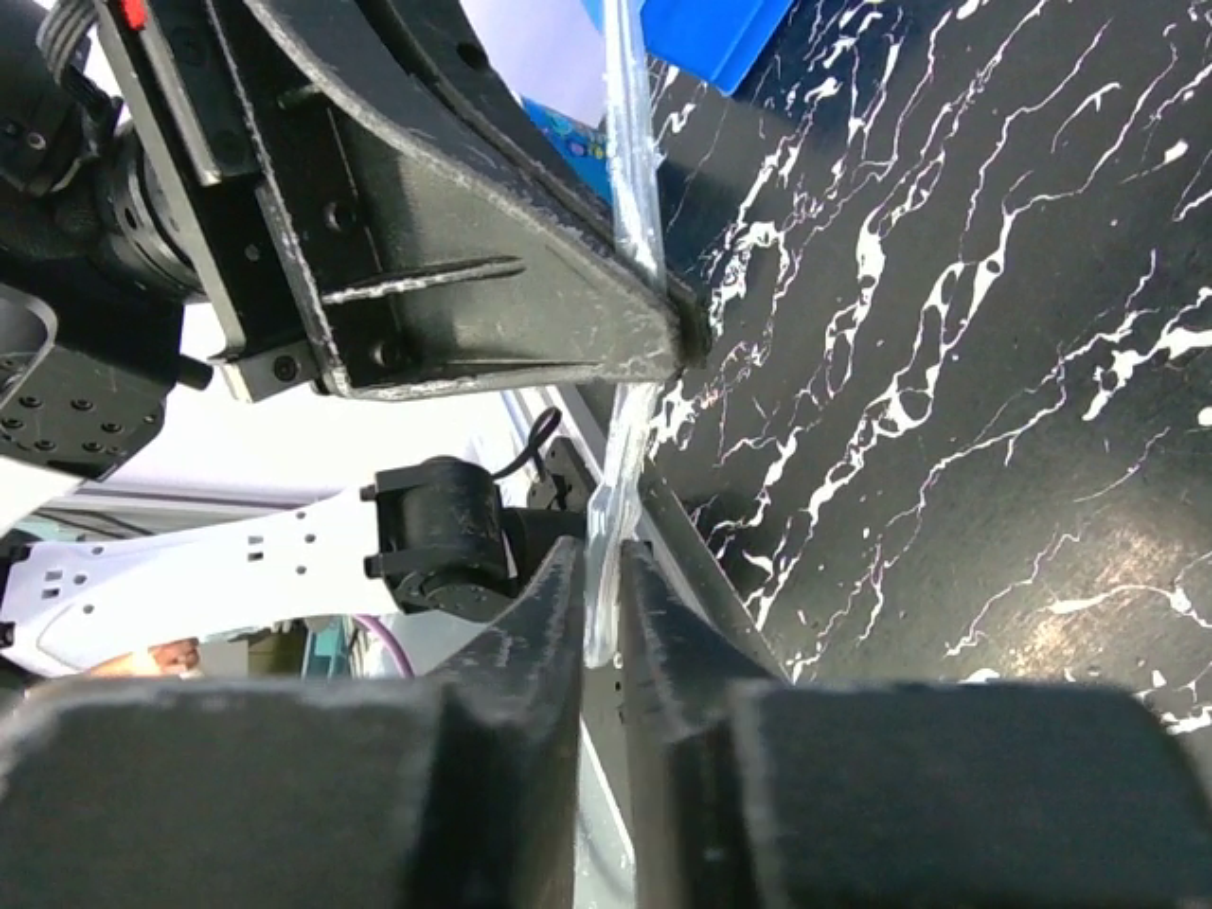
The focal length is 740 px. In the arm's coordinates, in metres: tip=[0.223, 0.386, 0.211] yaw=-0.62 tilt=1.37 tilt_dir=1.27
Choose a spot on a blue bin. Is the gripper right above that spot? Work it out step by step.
Blue bin: at (712, 38)
Going straight down, the gripper lands at: (1088, 614)
Error right in the image ≈ -0.106 m
Error up in the image ≈ 0.322 m
Image right, in the arm's axes = (cos(yaw), sin(yaw)) = (cos(-0.62), sin(-0.62)) = (0.814, -0.581)
Image up, in the arm's axes = (-sin(yaw), cos(yaw)) = (0.581, 0.814)
Move = error right × image right + error up × image up = -0.106 × (0.814, -0.581) + 0.322 × (0.581, 0.814) = (0.101, 0.324) m
Target = tip + move = (0.223, 0.386) + (0.101, 0.324) = (0.324, 0.710) m
Distance to move = √(0.101² + 0.324²) = 0.339 m
Lined up (within 0.02 m)? 0.339 ≥ 0.02, so no
